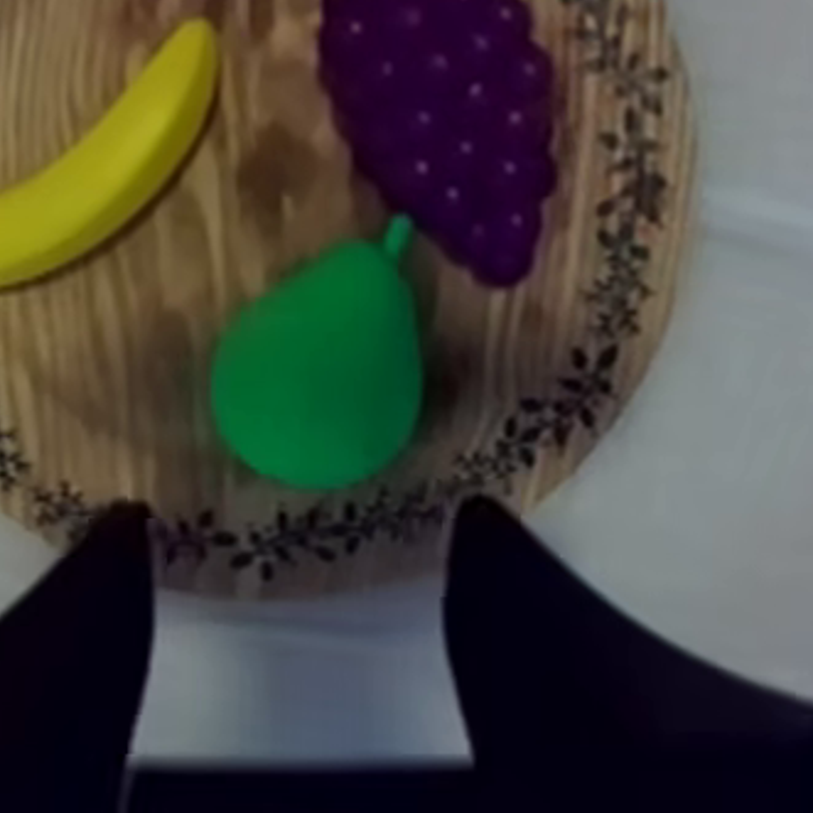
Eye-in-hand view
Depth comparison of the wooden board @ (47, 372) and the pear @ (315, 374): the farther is the wooden board.
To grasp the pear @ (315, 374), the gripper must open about 0.07 metres.
